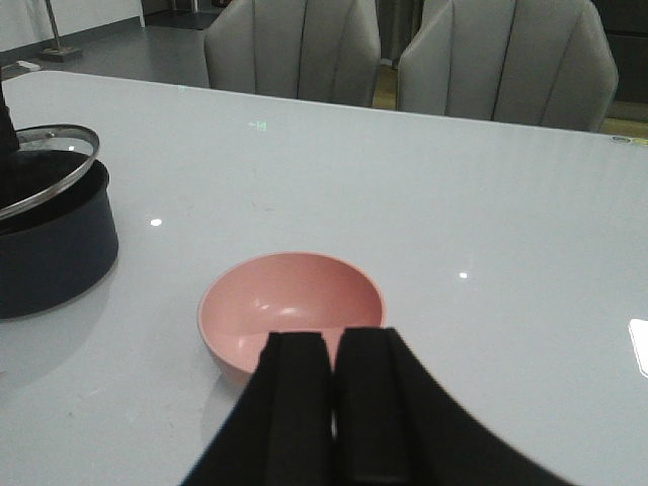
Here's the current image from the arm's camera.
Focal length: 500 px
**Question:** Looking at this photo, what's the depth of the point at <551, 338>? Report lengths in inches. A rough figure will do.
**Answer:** 16 in, roughly.

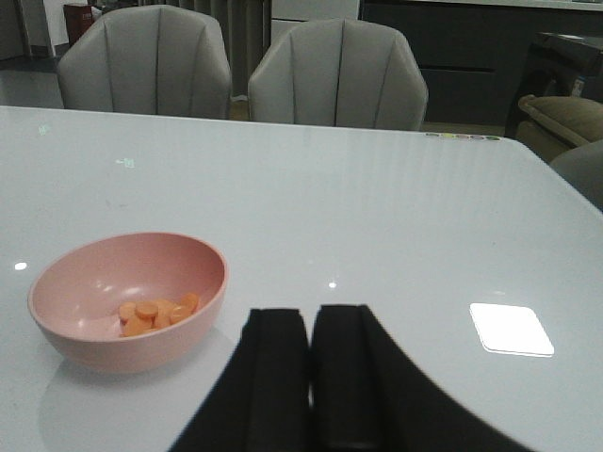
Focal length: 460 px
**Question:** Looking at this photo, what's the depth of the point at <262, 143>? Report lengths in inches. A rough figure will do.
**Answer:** 31 in, roughly.

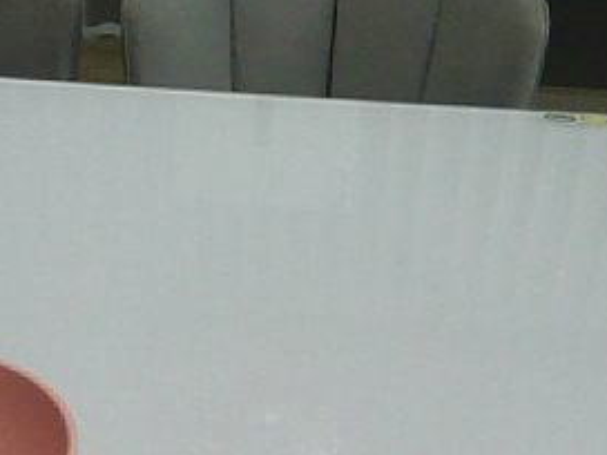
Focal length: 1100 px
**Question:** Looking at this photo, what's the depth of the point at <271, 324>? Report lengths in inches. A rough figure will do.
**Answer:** 21 in, roughly.

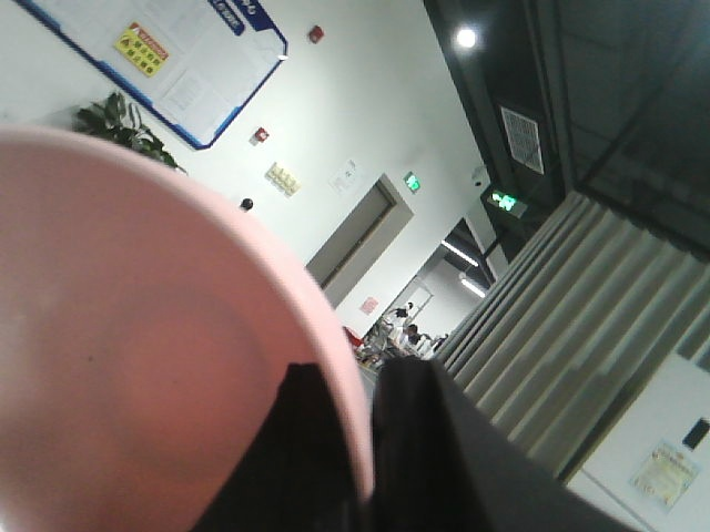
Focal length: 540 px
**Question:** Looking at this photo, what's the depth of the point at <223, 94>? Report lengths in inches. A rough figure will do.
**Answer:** 111 in, roughly.

